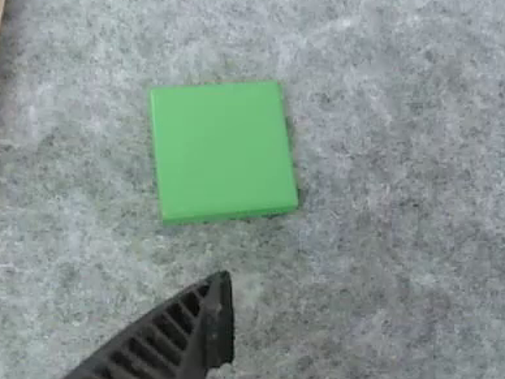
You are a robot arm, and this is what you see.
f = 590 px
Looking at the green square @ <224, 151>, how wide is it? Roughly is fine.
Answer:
4 centimetres.
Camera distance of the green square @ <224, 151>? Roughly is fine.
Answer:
16 centimetres.
